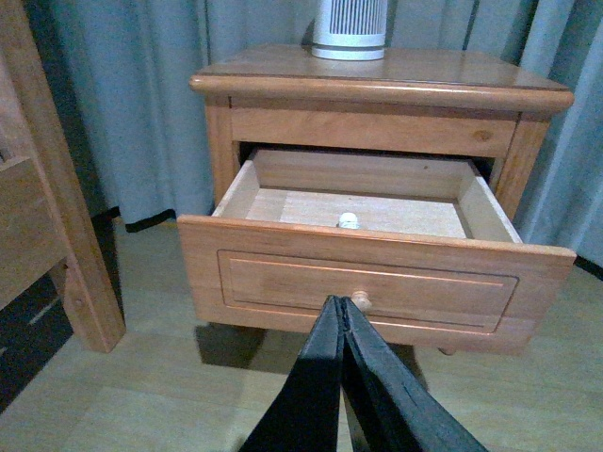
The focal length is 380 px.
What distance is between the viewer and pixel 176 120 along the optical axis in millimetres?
889

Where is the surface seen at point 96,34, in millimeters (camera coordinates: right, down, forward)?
(-426, -411, 775)

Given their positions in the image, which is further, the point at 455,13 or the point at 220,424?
the point at 455,13

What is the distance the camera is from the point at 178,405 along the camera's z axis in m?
0.62

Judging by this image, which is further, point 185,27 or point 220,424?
point 185,27

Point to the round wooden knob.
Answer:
(359,301)

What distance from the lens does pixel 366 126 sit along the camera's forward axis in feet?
1.65

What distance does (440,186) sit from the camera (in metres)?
0.60

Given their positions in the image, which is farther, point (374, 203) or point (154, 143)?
point (154, 143)

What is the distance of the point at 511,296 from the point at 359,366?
35.9 centimetres

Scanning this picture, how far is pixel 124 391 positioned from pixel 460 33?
0.93 meters

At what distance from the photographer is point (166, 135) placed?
0.93 m

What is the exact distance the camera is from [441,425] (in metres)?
0.06

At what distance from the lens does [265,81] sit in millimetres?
480

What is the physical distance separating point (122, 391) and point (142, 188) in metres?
0.55

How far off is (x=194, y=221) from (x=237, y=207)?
0.497ft

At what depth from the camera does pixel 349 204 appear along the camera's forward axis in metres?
0.60

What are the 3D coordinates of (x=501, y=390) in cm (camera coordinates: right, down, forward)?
(35.1, 27.8, 65.3)
